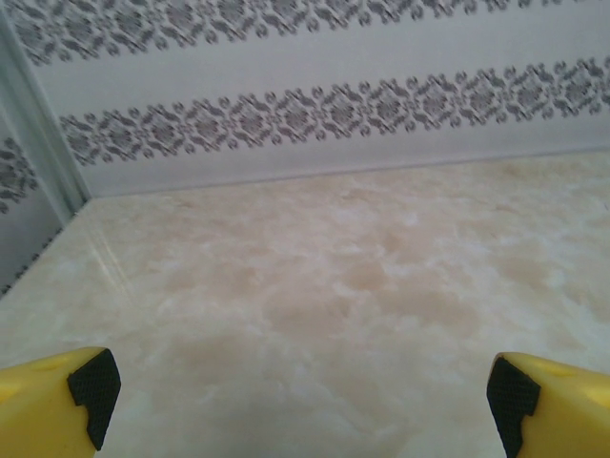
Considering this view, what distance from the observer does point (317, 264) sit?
35.3cm

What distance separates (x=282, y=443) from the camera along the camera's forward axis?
0.728 feet

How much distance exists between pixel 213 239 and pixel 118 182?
0.231 metres

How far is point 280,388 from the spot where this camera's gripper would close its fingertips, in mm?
174

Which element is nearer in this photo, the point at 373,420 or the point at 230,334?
the point at 373,420

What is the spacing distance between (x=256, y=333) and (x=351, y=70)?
13.28 inches

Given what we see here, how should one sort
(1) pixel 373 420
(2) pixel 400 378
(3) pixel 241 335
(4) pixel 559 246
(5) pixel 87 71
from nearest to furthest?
1. (1) pixel 373 420
2. (2) pixel 400 378
3. (3) pixel 241 335
4. (4) pixel 559 246
5. (5) pixel 87 71

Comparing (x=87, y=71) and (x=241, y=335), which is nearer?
(x=241, y=335)

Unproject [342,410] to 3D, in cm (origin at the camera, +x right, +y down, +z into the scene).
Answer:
(2.8, 11.2, 23.5)

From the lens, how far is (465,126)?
0.496 metres

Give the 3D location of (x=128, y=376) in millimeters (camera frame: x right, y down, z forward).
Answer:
(-125, 106, 272)

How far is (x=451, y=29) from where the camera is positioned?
433 mm

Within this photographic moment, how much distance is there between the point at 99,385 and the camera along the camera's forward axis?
88mm

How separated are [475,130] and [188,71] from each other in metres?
0.379

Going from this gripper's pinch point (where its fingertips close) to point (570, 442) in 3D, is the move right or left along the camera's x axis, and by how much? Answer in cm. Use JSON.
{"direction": "right", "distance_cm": 4.8}

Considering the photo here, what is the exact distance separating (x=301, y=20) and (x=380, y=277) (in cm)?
30.7

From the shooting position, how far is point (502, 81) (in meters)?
0.464

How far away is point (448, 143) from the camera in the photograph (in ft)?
1.668

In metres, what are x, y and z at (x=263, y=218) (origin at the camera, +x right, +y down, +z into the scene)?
(-0.040, -0.016, 0.429)

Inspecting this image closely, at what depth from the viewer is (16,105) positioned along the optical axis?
17.78 inches

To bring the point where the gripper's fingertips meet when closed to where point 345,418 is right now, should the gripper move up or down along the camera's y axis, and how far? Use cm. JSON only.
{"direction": "down", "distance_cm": 8.1}

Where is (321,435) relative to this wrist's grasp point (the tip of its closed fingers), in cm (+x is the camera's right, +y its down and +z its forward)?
(1.3, 8.7, 12.9)

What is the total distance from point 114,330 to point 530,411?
0.311 metres

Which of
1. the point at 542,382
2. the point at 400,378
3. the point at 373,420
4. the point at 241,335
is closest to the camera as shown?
the point at 542,382

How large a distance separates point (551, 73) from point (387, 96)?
20.2 centimetres

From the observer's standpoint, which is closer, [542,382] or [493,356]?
[542,382]

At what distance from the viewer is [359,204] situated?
43.1 centimetres
